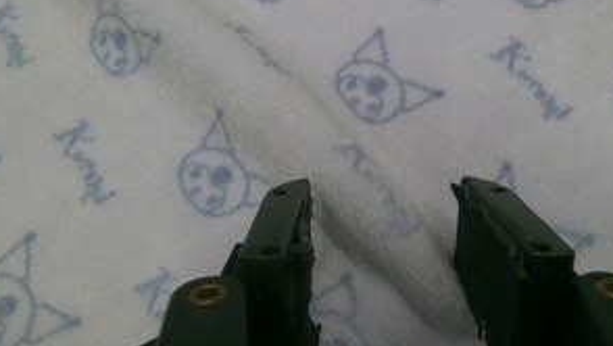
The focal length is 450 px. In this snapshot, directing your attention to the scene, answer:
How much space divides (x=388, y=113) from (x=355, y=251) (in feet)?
0.14

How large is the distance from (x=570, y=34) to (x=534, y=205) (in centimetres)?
6.3

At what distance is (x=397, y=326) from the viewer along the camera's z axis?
0.341 ft

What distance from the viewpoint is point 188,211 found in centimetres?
12.6

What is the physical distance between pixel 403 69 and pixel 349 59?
17mm

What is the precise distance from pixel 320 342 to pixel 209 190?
0.168 ft

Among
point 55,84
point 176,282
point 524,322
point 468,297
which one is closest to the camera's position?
point 524,322

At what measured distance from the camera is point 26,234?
0.13 m

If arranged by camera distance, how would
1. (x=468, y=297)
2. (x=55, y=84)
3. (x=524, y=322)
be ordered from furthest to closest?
(x=55, y=84), (x=468, y=297), (x=524, y=322)

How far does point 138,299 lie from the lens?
0.379ft

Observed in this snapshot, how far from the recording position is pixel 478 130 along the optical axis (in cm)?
12.5

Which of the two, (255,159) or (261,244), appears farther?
(255,159)

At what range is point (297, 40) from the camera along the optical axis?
147 millimetres

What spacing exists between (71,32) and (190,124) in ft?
0.18

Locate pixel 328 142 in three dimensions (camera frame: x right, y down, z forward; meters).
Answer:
(0.006, -0.008, 0.120)

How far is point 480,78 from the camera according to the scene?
13.2cm

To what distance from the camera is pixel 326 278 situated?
0.367 feet

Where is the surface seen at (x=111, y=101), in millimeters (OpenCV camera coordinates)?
(-59, -22, 145)

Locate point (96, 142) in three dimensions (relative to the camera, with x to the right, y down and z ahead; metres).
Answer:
(-0.062, -0.009, 0.141)

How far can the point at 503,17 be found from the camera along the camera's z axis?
144 mm

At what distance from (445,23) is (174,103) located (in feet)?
0.29

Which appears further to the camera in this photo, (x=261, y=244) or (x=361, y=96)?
(x=361, y=96)
